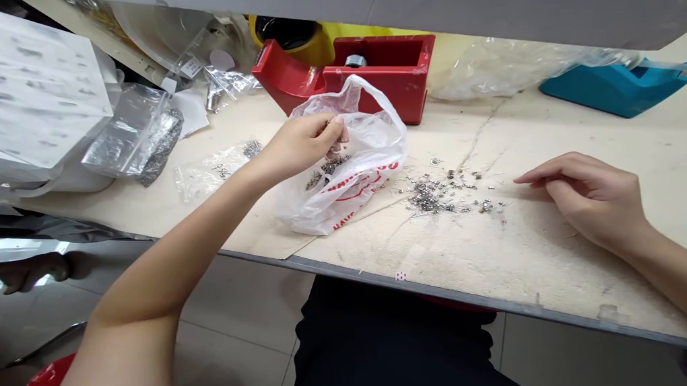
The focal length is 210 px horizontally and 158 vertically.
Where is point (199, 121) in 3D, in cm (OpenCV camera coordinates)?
(-23.6, -15.6, 37.8)

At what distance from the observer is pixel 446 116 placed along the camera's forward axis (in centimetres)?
29.1

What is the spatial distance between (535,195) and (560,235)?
6.4 centimetres

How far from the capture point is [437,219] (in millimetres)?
252

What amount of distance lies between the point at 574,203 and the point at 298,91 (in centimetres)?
34.2

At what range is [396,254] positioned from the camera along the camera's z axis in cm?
25.1

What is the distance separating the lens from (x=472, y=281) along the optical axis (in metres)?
0.223

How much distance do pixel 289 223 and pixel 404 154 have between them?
6.62 inches

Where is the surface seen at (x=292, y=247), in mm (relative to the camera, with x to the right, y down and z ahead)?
(-66, 96, 284)

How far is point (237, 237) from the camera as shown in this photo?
1.021 feet

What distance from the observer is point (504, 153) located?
0.256 m

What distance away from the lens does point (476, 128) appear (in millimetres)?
275

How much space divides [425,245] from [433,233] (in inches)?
0.83

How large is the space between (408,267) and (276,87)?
33.1 centimetres

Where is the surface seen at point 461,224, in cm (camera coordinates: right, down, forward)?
(14.2, 5.2, 24.4)

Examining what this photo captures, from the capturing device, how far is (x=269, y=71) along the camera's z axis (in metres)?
0.262

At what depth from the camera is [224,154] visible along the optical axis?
354 mm
